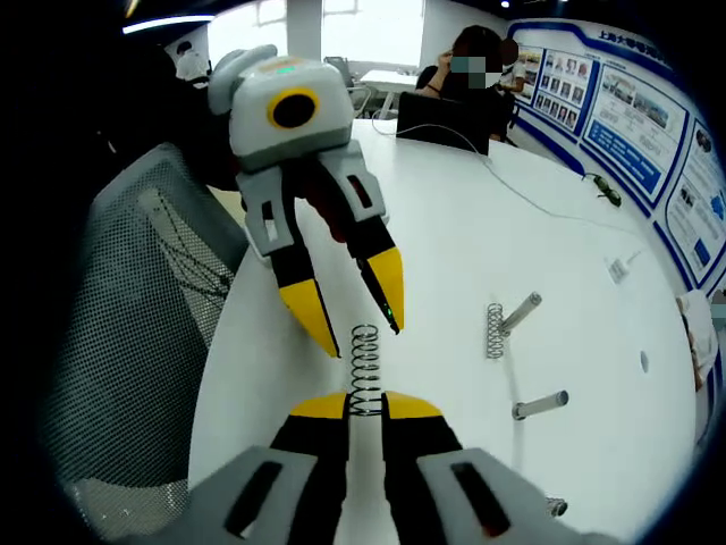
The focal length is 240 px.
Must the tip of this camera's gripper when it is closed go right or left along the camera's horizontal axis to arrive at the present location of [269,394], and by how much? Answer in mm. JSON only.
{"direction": "left", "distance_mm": 80}

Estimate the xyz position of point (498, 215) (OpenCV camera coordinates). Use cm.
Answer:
(20.0, -10.0, 31.5)

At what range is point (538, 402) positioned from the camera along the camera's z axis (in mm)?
130

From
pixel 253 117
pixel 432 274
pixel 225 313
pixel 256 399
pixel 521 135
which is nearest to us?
pixel 253 117

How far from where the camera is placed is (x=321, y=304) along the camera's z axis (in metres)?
0.129

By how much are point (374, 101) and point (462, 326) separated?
88.15 inches

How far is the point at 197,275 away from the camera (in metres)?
0.202

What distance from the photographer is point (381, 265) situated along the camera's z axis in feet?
0.444

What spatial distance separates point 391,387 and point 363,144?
45.3 cm

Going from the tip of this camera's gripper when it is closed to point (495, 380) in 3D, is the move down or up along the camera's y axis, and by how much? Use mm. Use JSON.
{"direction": "down", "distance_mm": 25}

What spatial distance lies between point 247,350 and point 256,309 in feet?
0.135

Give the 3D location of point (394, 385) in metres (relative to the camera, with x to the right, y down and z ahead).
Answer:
(0.021, 0.081, 0.171)

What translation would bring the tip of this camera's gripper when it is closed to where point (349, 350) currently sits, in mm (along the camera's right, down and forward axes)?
(-18, -5, 63)

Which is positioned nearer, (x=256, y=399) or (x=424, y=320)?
(x=256, y=399)

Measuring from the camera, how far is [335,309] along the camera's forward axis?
0.691 ft

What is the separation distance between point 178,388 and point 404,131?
0.598 meters

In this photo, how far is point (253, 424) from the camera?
145mm

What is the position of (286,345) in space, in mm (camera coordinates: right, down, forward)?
(-67, 54, 187)

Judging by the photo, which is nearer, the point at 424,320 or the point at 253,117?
the point at 253,117

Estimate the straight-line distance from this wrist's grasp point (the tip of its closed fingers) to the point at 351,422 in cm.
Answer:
5.3

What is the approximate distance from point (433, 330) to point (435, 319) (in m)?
0.012

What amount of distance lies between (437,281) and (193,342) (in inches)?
10.05

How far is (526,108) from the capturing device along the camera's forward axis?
2.216m

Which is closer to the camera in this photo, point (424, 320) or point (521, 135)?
point (424, 320)

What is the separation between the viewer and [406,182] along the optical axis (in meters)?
0.348

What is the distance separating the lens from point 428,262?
0.817 ft

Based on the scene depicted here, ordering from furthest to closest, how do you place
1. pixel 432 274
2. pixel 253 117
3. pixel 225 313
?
pixel 432 274, pixel 225 313, pixel 253 117
